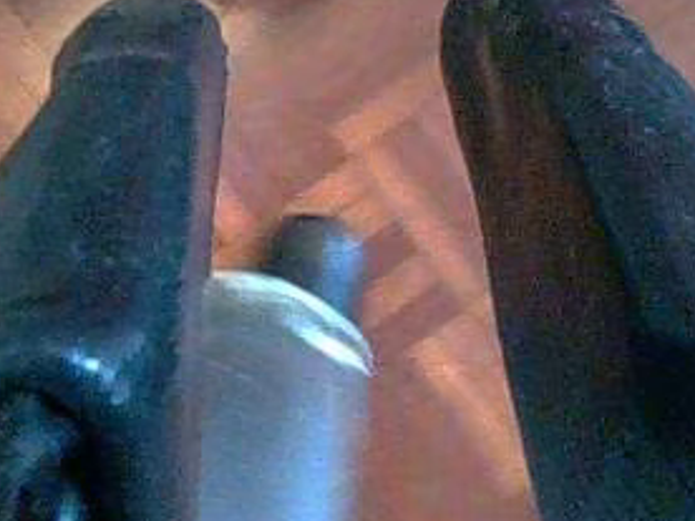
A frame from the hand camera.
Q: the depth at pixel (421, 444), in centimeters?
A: 70.4 centimeters
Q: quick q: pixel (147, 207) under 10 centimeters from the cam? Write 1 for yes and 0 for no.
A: 1
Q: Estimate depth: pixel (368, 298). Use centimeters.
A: 69.2 centimeters
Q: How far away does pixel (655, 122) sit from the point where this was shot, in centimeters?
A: 6.5 centimeters
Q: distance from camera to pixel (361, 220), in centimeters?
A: 68.4 centimeters
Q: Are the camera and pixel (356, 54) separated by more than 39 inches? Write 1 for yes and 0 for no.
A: 0
